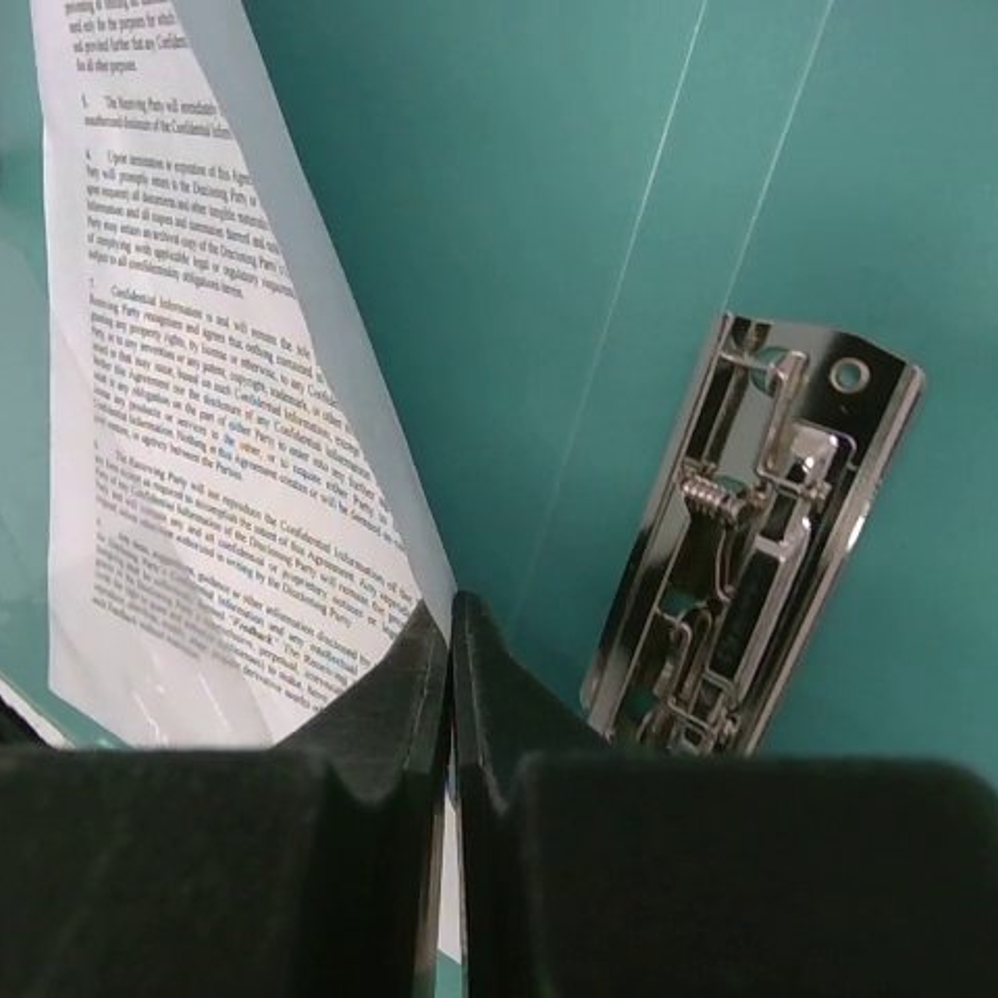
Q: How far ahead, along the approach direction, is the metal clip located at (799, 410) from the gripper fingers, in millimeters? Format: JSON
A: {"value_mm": 21}
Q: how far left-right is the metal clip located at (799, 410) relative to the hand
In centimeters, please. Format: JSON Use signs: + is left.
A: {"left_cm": -5.9}
